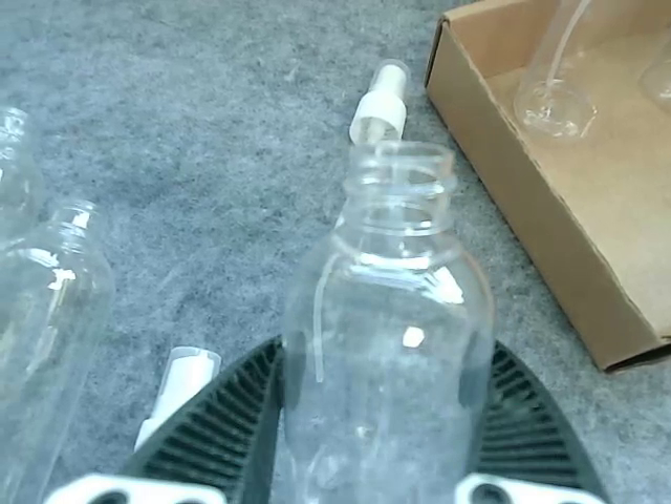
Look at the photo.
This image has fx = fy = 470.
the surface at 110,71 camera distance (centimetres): 23.4
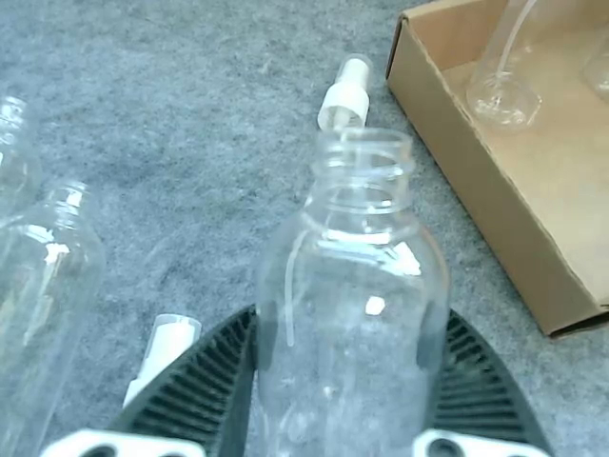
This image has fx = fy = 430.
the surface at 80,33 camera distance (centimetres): 24.4
